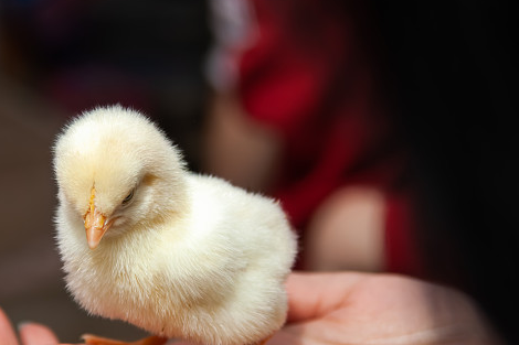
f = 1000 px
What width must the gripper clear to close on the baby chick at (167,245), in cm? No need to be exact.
Best guess: 6cm.
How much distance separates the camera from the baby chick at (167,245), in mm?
Roughly 283mm.
